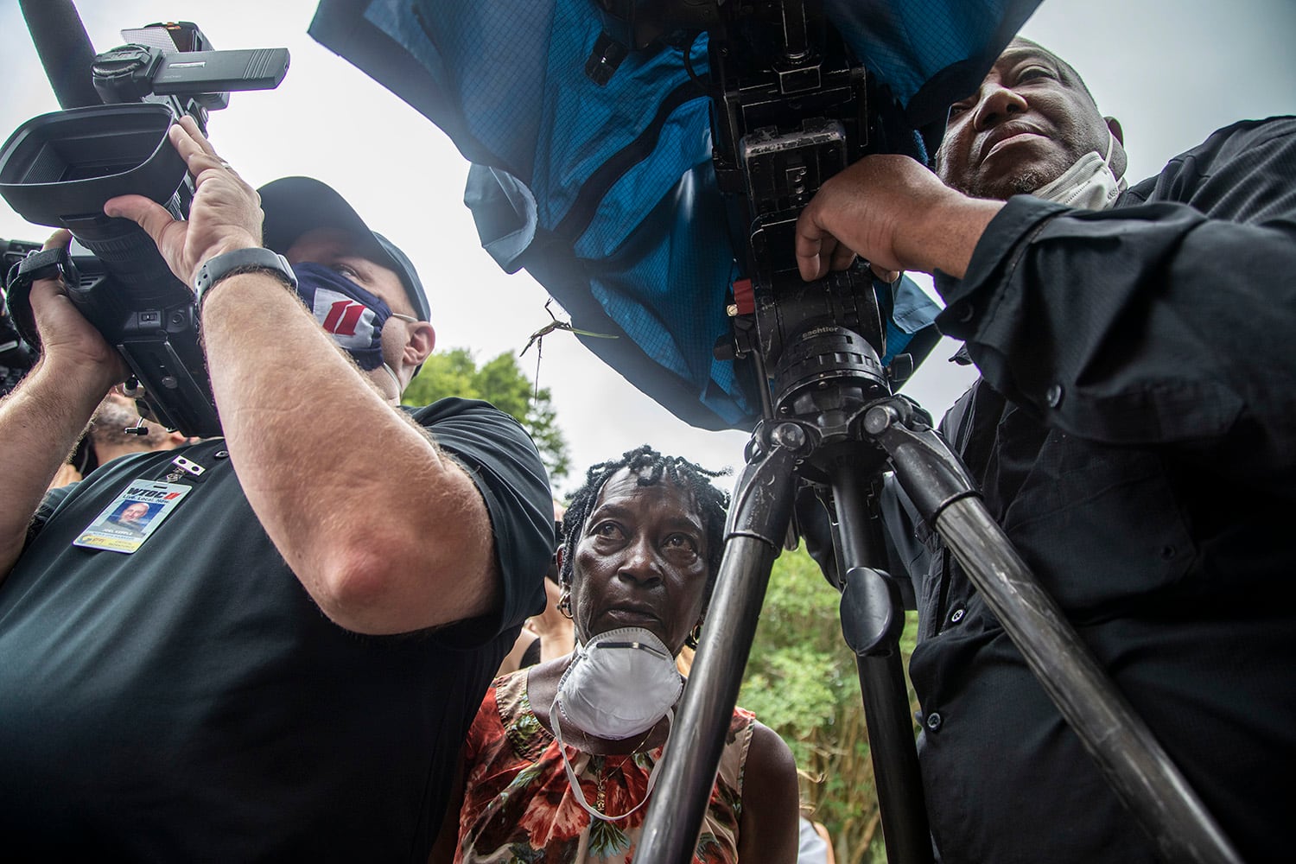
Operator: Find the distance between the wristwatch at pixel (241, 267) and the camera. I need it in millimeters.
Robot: Approximately 572 mm.
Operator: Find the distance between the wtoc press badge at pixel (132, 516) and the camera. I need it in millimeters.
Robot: Approximately 662 mm.
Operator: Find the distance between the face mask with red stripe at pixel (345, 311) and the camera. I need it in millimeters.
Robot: Approximately 797 mm.
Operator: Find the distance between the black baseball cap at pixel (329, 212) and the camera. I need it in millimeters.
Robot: Approximately 908 mm.
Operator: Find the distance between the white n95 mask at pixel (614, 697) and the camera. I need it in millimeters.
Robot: Approximately 766 mm.
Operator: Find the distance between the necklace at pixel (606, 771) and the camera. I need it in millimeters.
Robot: Approximately 838 mm.
